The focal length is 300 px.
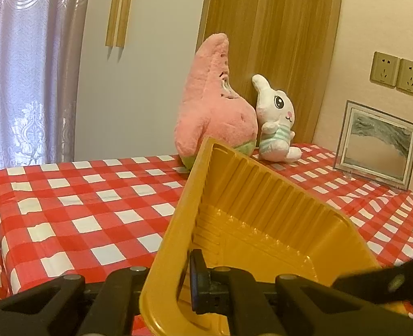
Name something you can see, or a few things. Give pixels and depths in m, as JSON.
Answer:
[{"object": "pink star plush", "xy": [213, 102], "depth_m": 0.494}, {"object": "yellow ribbed plastic tray", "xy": [254, 204], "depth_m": 0.343}, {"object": "white bunny plush", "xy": [275, 117], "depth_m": 0.632}]

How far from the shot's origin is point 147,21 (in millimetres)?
694

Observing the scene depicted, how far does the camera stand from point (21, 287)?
0.685ft

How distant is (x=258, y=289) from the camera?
88 millimetres

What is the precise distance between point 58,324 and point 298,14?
2.667ft

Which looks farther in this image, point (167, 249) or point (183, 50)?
point (183, 50)

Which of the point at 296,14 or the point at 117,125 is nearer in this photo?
the point at 296,14

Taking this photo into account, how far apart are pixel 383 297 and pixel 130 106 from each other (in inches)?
30.18

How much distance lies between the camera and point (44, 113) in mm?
1168

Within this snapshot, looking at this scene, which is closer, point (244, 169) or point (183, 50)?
point (244, 169)

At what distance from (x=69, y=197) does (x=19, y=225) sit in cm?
8.8

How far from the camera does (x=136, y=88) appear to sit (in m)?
0.773

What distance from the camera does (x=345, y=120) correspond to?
0.691m

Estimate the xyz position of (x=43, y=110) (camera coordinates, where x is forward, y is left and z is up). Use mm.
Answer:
(1153, 698, 256)

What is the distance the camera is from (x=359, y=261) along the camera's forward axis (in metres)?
0.276

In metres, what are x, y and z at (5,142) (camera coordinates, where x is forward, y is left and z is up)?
(1.100, 0.866, 0.122)

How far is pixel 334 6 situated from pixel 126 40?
0.635m

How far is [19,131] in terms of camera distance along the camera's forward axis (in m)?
1.124
